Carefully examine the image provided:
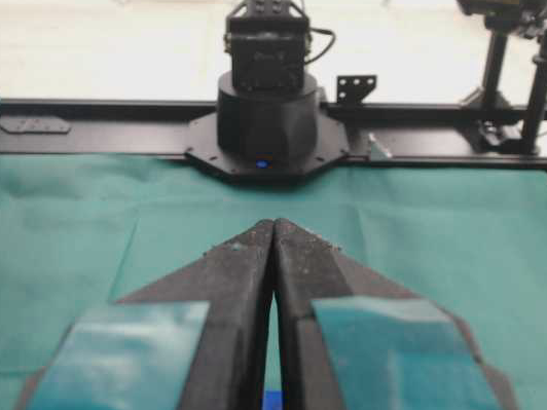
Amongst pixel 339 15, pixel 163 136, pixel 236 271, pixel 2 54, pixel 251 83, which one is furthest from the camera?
pixel 339 15

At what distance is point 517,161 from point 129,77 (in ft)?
6.991

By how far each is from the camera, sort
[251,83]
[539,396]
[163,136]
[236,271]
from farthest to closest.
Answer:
[163,136], [251,83], [539,396], [236,271]

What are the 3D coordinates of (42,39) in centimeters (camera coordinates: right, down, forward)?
(-110.6, -79.4, 312.0)

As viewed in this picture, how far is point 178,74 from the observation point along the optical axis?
8.990ft

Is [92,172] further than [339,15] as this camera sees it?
No

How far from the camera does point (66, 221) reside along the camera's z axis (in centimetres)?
70.0

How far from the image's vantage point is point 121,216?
71.2cm

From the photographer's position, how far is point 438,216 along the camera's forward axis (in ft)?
2.382

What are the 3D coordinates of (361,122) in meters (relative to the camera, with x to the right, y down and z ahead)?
(0.126, -0.118, 0.946)

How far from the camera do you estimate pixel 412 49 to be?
3070 millimetres

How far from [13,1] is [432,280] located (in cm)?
404.4

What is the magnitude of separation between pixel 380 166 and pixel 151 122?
1.117 feet

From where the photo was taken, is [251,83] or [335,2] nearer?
[251,83]

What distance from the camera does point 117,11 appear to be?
139.57 inches

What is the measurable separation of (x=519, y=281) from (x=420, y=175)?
2.268 ft

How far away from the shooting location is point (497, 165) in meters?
0.815

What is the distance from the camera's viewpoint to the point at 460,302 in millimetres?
127

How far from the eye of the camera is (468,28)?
338.8 centimetres

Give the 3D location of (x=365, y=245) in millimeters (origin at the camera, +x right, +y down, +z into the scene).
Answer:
(94, 41, 673)

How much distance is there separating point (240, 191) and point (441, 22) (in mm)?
3021

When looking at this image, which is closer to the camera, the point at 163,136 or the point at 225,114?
the point at 225,114

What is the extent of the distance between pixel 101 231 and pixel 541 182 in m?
0.516
